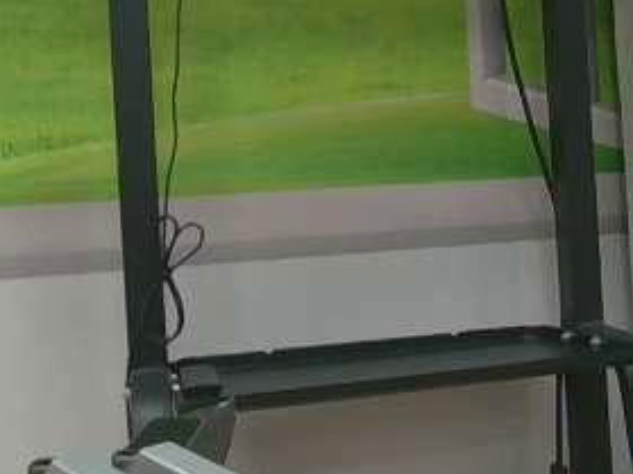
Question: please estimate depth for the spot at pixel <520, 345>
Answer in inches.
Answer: 38.8 inches, roughly.

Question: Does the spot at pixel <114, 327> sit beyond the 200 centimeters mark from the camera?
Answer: no

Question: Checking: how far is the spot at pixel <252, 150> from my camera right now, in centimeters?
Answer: Roughly 111.6 centimeters from the viewpoint.

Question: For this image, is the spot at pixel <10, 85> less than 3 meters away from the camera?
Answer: yes

